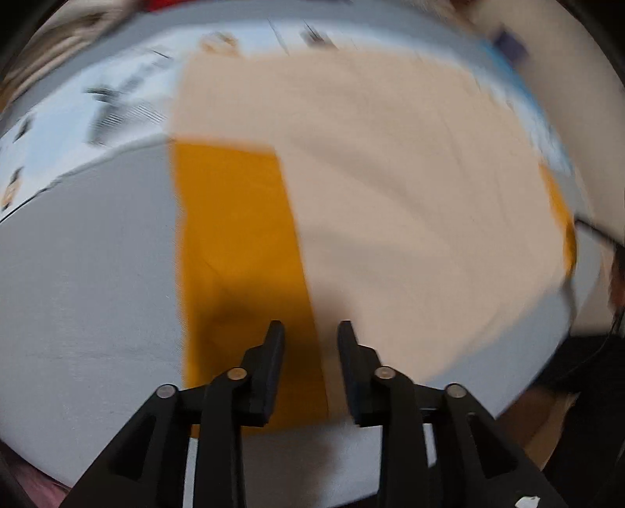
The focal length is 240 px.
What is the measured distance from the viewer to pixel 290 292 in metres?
0.157

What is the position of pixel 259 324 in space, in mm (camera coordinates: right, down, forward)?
(-33, 38, 148)

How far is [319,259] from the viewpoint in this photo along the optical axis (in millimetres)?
165

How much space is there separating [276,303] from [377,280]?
7.2 cm

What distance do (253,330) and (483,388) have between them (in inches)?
8.99

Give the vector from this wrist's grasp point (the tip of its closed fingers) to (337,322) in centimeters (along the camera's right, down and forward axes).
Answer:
(1.8, 0.5, 2.9)

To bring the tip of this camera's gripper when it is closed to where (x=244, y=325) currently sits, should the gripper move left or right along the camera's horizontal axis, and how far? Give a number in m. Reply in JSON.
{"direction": "left", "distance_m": 0.042}

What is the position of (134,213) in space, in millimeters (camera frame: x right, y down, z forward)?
(-150, -43, 160)

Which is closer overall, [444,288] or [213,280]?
[213,280]

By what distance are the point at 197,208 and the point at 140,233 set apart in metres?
0.058

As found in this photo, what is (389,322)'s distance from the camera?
0.165 m

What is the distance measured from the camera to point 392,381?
0.072 m

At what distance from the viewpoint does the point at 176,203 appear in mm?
166

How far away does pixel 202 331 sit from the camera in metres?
0.143

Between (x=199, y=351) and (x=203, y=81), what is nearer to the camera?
(x=199, y=351)

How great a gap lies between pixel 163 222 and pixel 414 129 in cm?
27.0

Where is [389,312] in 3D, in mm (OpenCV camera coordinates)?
(57, 35, 166)

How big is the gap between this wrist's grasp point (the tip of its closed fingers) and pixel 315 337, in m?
0.028

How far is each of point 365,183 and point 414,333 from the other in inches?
4.86

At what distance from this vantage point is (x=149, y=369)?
0.135 m

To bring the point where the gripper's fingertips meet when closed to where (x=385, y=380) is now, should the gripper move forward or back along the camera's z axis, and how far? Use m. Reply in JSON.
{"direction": "back", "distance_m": 0.057}

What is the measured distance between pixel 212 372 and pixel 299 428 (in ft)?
0.240

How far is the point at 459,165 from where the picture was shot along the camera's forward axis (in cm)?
22.4

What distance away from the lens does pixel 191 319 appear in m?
0.144

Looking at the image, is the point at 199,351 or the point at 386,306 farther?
the point at 386,306
